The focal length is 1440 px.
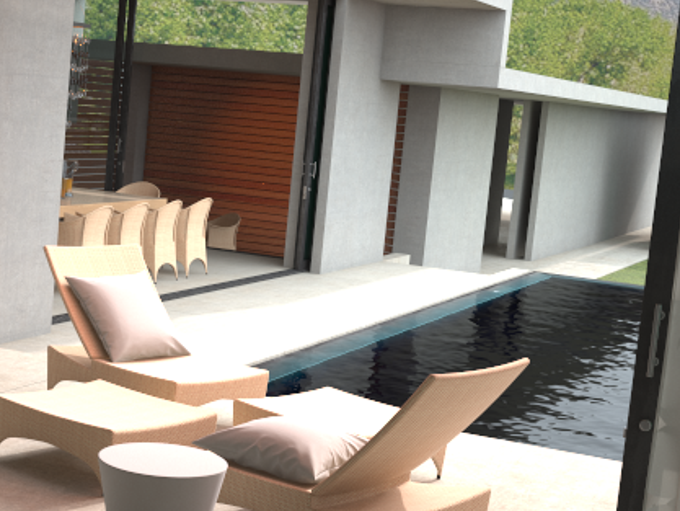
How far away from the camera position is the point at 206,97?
2239cm

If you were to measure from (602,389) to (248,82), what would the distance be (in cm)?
1174

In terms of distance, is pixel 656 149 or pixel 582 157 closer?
pixel 582 157

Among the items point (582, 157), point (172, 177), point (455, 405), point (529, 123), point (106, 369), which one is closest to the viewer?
point (455, 405)

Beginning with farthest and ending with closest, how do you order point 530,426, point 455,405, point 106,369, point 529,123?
point 529,123 > point 530,426 > point 106,369 > point 455,405

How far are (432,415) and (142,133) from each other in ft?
58.7

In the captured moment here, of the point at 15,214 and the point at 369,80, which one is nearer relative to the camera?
the point at 15,214

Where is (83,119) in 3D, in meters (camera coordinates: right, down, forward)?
(-3.40, -1.80, 18.96)

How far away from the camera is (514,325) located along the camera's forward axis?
14525 mm

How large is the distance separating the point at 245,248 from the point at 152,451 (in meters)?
19.4

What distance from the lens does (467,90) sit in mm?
22033

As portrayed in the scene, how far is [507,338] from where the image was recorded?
13603 millimetres

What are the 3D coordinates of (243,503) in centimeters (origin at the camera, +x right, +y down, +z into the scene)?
(-37, 96, 557)

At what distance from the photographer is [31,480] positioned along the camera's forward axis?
20.1 feet

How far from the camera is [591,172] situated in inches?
1262

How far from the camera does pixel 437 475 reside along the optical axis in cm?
695

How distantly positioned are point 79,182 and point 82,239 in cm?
593

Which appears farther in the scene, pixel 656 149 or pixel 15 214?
pixel 656 149

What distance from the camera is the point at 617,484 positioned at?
7.25 m

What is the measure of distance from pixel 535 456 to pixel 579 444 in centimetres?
188

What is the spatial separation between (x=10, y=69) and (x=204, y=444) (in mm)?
5512

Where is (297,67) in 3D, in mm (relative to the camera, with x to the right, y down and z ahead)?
(-553, -2401, 18556)

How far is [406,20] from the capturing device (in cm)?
1803
